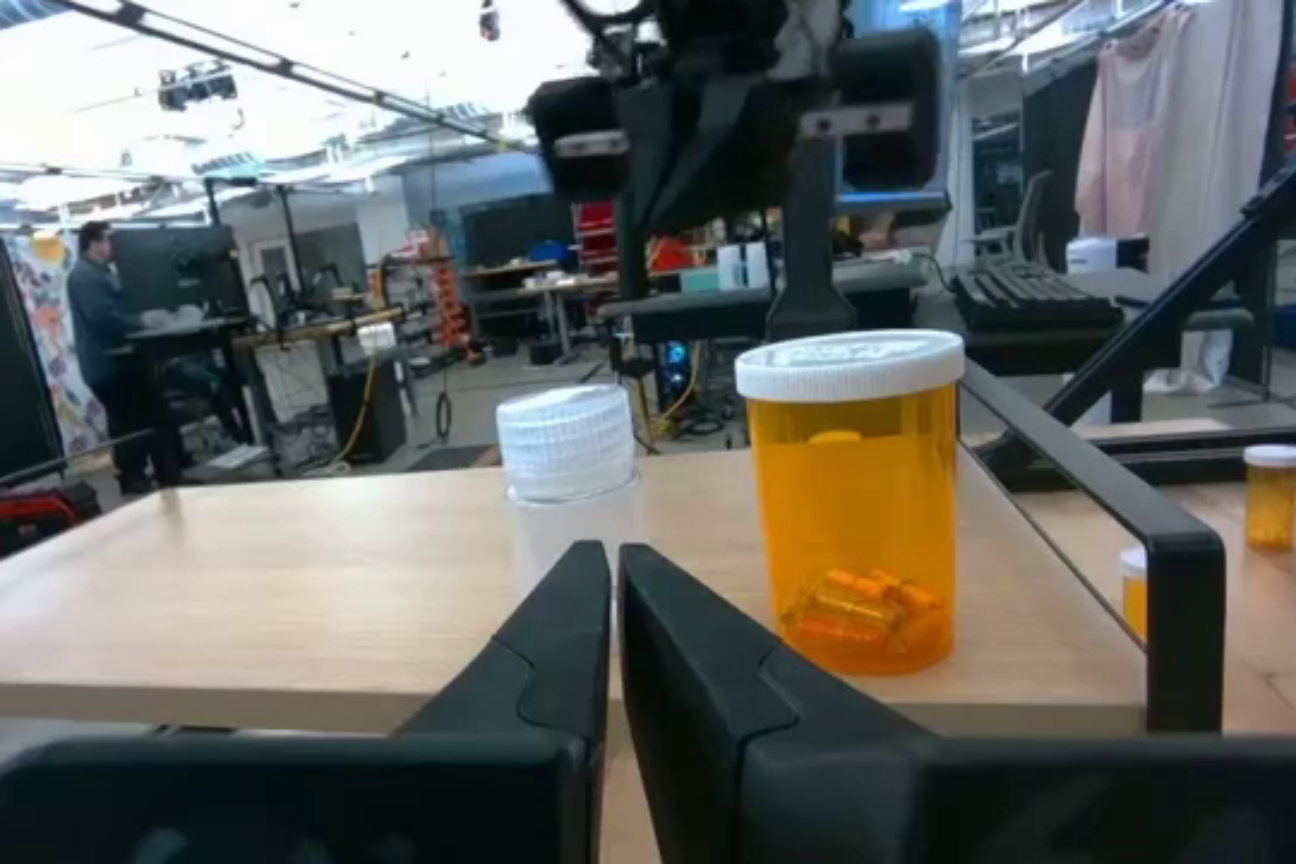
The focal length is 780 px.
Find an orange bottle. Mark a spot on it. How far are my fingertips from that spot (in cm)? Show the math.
Where the fingertips would meet: pixel (614, 575), depth ≈ 11.0 cm
Orange bottle: pixel (860, 505), depth ≈ 16.0 cm
Ahead = object depth − fingertip depth = 16.0 − 11.0 = 5.0 cm
Right of the fingertips ≈ 5.5 cm
Down from the fingertips ≈ -0.5 cm
Distance = √(ahead² + right² + down²) = √(5.0² + 5.5² + (-0.5)²) = 7.4 cm
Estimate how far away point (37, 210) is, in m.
4.32
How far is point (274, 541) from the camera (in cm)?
31.0
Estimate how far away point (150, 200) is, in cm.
449.4
